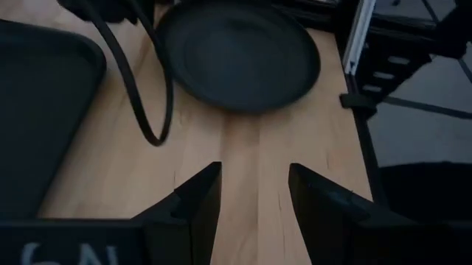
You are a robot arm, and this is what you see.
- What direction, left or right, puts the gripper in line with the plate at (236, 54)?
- left
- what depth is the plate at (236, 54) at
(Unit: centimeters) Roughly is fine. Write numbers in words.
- thirty-eight centimetres
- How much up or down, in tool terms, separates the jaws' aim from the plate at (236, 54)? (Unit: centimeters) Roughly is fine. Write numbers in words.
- up: five centimetres
